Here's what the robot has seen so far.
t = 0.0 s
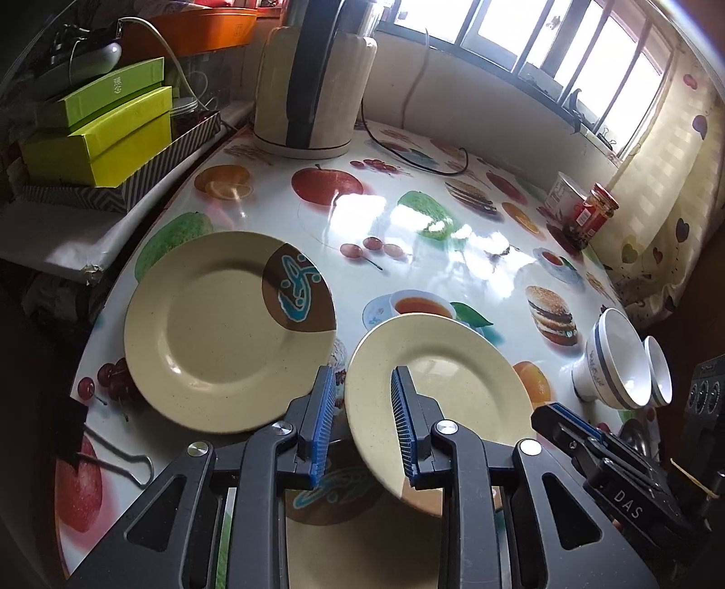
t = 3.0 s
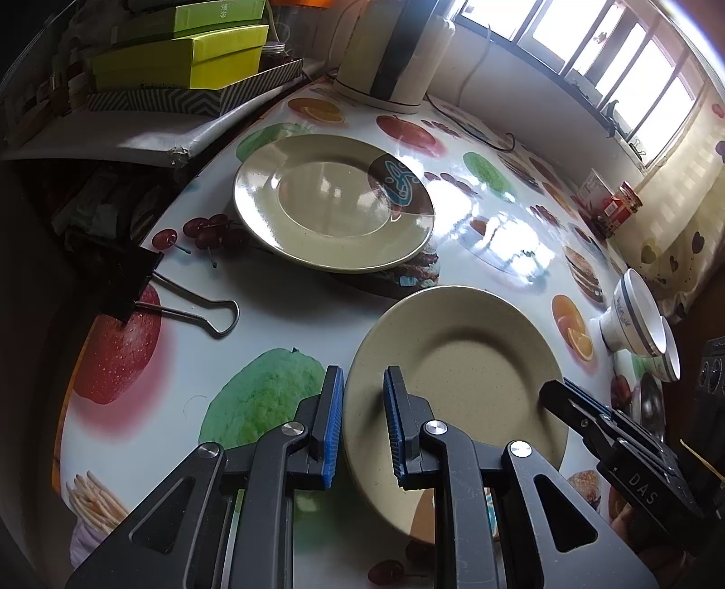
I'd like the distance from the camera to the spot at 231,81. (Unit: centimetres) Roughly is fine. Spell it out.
twenty-five centimetres
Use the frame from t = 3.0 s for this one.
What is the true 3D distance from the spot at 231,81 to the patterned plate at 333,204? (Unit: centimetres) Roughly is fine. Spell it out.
twenty-eight centimetres
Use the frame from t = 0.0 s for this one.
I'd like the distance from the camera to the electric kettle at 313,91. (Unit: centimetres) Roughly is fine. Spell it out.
twenty-one centimetres
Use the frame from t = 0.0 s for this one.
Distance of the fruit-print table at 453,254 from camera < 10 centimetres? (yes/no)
no
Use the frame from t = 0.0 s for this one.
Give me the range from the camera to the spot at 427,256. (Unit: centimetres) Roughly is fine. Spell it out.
twenty-seven centimetres
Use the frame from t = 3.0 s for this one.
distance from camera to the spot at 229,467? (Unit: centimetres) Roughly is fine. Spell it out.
six centimetres
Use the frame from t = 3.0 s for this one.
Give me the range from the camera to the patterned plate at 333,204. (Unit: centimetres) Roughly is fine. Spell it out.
nineteen centimetres
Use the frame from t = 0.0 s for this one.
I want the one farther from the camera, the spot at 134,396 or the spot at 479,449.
the spot at 134,396
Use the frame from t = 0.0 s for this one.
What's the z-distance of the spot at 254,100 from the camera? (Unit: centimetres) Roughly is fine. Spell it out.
forty-four centimetres
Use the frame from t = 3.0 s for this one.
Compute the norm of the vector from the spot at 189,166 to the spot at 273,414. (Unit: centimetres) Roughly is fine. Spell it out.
twenty-six centimetres
